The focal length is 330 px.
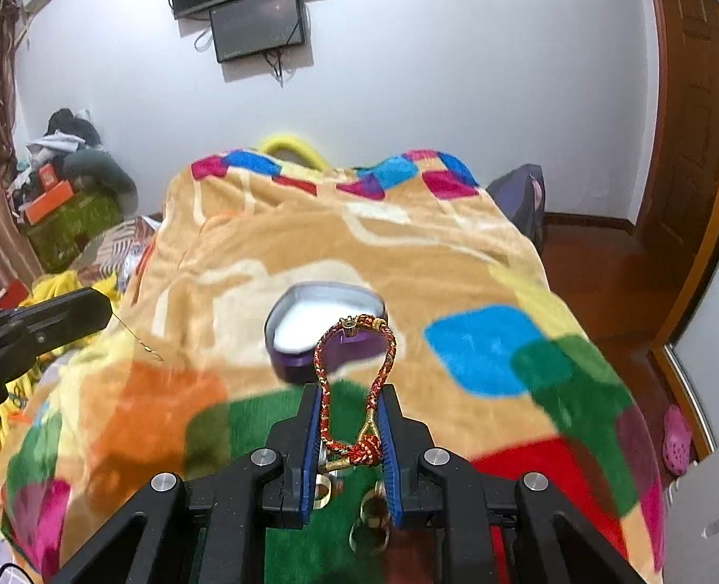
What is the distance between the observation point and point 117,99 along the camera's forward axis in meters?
1.132

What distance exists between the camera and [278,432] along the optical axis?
0.283 ft

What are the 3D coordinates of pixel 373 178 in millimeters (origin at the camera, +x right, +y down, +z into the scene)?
(37, -284, 781)

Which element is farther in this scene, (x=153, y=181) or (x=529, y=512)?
(x=153, y=181)

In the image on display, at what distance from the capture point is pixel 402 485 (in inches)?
2.67

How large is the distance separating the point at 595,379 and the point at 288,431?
0.259 metres

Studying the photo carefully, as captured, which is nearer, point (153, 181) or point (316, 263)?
point (316, 263)

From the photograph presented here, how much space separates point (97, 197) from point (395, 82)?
5.292 ft

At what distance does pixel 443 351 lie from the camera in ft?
0.828

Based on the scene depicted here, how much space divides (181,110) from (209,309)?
1477mm

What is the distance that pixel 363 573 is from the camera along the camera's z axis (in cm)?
12.4

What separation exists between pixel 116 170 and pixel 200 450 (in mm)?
1806

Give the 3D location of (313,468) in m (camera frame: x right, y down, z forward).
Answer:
(-0.012, 0.045, 0.074)

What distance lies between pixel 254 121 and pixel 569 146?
158.2cm

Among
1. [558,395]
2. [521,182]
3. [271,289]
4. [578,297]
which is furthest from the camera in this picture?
[521,182]

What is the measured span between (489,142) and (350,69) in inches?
28.52

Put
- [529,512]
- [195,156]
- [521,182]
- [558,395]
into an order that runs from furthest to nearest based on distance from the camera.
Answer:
[195,156]
[521,182]
[558,395]
[529,512]

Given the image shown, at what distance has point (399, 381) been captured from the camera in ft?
0.752

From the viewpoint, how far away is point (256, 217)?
1.432 ft

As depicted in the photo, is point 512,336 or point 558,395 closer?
point 558,395

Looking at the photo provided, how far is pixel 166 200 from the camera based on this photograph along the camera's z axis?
700mm

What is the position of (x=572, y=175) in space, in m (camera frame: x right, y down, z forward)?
(1.172, -0.657, 1.431)

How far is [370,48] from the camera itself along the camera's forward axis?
44.04 inches
